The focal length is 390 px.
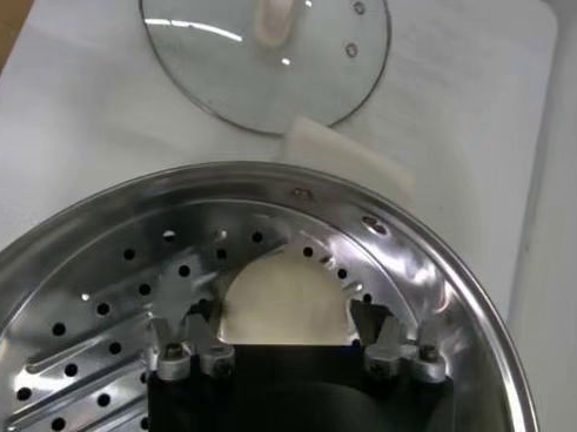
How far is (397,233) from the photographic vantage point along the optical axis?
9.23 inches

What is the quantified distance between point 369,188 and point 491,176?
32.5 centimetres

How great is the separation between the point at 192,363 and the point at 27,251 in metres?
0.113

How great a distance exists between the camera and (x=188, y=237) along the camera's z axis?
24.3 centimetres

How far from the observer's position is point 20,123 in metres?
0.347

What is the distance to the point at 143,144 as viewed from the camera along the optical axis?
0.376 m

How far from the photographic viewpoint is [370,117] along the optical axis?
443 mm

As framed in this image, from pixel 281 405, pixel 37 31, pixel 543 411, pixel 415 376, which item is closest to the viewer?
pixel 281 405

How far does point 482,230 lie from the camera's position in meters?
0.473

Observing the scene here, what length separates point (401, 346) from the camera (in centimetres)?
16.0

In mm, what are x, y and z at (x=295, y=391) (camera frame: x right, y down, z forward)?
(2, 62, 135)

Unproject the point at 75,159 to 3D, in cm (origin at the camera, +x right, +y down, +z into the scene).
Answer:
(-20.4, -5.4, 35.7)

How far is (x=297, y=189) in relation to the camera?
235 millimetres

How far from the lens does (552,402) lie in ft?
1.304

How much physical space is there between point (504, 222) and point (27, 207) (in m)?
0.526

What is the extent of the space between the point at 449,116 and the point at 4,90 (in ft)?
1.579

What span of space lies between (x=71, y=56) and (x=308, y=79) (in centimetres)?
24.2

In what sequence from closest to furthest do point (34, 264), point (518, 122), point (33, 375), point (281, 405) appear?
point (281, 405) < point (34, 264) < point (33, 375) < point (518, 122)

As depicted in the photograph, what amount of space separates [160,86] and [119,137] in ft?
0.223

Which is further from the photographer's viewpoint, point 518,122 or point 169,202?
point 518,122

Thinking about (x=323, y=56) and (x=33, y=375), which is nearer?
(x=33, y=375)

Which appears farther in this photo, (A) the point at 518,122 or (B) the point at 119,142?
(A) the point at 518,122

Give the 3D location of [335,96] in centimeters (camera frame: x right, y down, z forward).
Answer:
(5.1, -13.1, 42.7)
